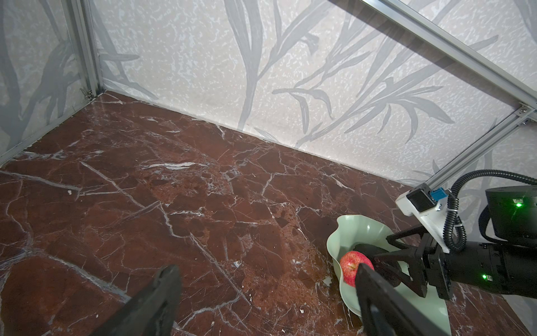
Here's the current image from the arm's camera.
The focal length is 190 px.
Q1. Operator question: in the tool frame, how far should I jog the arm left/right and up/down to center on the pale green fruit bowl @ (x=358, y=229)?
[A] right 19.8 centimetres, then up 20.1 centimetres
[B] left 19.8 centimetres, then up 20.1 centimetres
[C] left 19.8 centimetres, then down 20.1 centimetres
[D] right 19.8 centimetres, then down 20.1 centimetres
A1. D

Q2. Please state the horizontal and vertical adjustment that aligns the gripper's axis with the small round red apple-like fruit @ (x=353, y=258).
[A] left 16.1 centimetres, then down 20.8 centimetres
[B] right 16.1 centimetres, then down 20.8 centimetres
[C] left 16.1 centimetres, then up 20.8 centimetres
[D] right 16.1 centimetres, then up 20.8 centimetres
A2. B

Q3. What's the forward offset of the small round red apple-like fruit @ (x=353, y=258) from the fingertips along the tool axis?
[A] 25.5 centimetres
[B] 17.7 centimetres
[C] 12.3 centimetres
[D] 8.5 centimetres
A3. B

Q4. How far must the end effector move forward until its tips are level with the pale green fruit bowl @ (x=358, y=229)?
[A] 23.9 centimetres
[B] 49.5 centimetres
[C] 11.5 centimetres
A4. A

